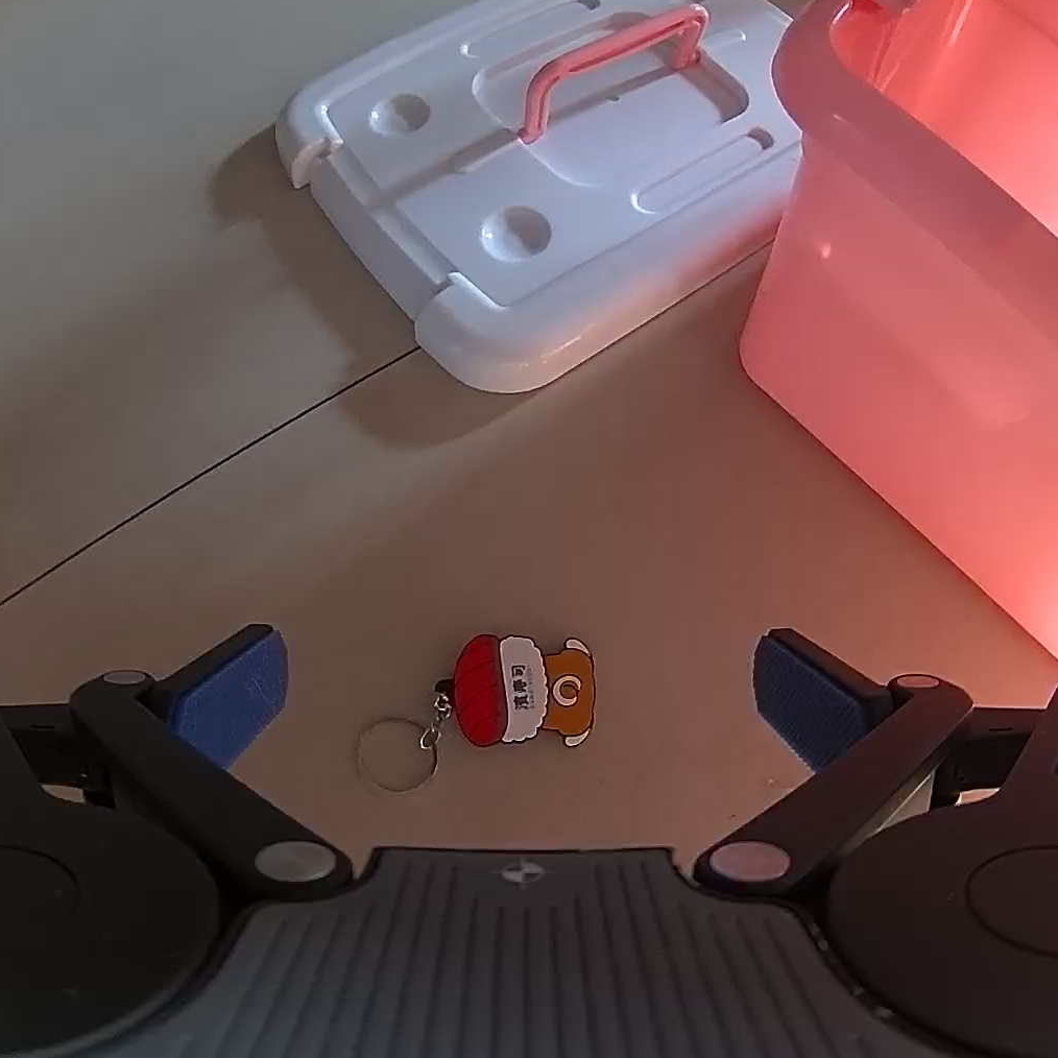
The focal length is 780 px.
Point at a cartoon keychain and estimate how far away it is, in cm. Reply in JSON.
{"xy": [505, 690], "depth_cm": 24.5}
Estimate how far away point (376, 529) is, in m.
0.27
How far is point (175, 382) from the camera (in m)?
0.29
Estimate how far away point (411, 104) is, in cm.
32.7
